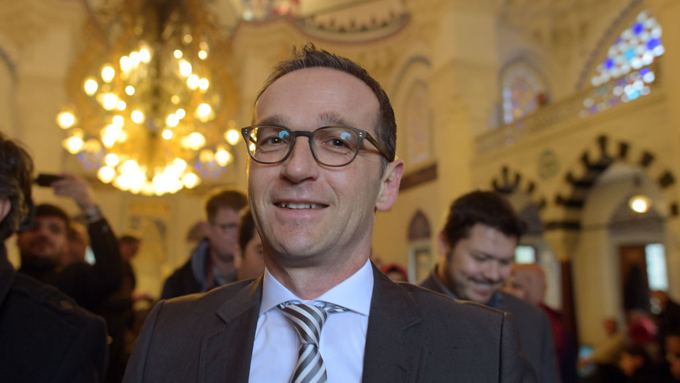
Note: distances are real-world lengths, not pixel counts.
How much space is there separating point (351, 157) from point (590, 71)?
12.2m

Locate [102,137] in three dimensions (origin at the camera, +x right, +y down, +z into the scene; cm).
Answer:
(-317, -71, 627)

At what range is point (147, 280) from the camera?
13250 millimetres

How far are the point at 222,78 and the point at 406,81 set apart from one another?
6.01m

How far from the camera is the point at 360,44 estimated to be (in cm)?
1360

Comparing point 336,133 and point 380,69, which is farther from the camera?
point 380,69

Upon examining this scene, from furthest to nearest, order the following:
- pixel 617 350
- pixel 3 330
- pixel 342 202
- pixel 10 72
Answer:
1. pixel 10 72
2. pixel 617 350
3. pixel 3 330
4. pixel 342 202

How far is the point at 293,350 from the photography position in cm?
103

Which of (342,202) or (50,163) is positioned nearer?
(342,202)

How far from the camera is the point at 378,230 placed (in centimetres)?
1327

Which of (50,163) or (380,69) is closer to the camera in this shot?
(50,163)

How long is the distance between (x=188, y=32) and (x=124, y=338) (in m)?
5.19

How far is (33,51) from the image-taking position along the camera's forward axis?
920 centimetres

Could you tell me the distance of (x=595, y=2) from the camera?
36.6 ft

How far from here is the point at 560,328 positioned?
10.6 feet

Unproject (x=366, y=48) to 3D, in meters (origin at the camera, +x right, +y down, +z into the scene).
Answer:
(0.75, -4.11, 13.48)

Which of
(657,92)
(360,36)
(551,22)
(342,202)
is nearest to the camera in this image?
(342,202)

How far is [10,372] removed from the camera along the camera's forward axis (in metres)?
1.27

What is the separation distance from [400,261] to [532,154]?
5129mm

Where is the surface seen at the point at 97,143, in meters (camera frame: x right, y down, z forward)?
(-3.44, -0.68, 6.68)

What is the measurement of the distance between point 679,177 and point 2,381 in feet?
22.6

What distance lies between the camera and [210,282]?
242 cm

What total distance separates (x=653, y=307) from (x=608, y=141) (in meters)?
4.58
